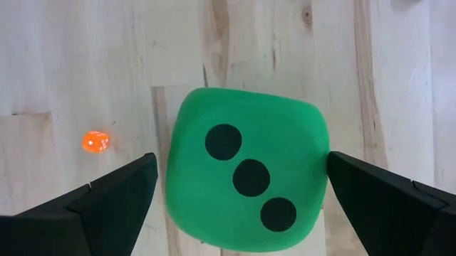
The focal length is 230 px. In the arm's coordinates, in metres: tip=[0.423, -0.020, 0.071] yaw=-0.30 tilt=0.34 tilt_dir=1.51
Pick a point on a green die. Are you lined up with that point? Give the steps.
Green die: pixel (246, 173)
Going straight down, the gripper lands at: (249, 166)
Error right in the image ≈ -0.002 m
Error up in the image ≈ -0.003 m
Image right, in the arm's axes = (cos(yaw), sin(yaw)) = (cos(-0.30), sin(-0.30)) = (0.955, -0.296)
Image up, in the arm's axes = (-sin(yaw), cos(yaw)) = (0.296, 0.955)
Move = error right × image right + error up × image up = -0.002 × (0.955, -0.296) + (-0.003) × (0.296, 0.955) = (-0.003, -0.002) m
New position = tip + move = (0.423, -0.020) + (-0.003, -0.002) = (0.420, -0.022) m
Length of the move = √((-0.003)² + (-0.002)²) = 0.004 m
Lined up (within 0.02 m)? 0.004 < 0.02, so yes
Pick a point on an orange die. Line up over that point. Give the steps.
Orange die: pixel (95, 141)
Going straight down, the gripper lands at: (249, 166)
Error right in the image ≈ -0.119 m
Error up in the image ≈ 0.006 m
Image right, in the arm's axes = (cos(yaw), sin(yaw)) = (cos(-0.30), sin(-0.30)) = (0.955, -0.296)
Image up, in the arm's axes = (-sin(yaw), cos(yaw)) = (0.296, 0.955)
Move = error right × image right + error up × image up = -0.119 × (0.955, -0.296) + 0.006 × (0.296, 0.955) = (-0.112, 0.041) m
New position = tip + move = (0.423, -0.020) + (-0.112, 0.041) = (0.311, 0.021) m
Length of the move = √((-0.112)² + 0.041²) = 0.119 m
Lined up to begin with (within 0.02 m)? 0.119 ≥ 0.02, so no
